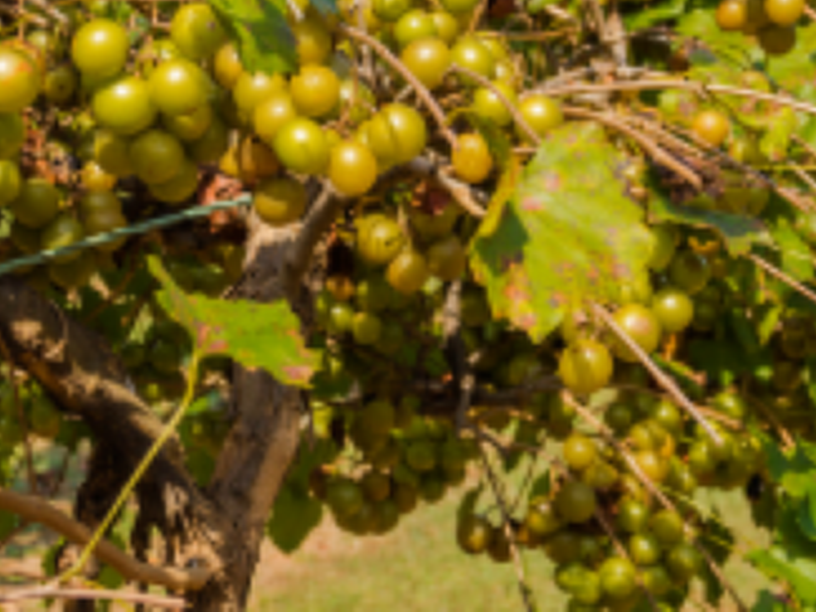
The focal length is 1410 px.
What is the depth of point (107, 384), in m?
0.616
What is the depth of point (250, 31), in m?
0.460
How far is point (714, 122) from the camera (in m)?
0.657
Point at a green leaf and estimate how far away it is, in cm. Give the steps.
Location: (562, 232)
Endpoints: (517, 326), (605, 137)
Apparent size = √((605 − 517)² + (326 − 137)²) = 208 px
Actual size ≈ 8.0 cm
Depth = focal length × actual size ÷ apparent size = 1410 × 8.0 ÷ 208 = 54.2 cm
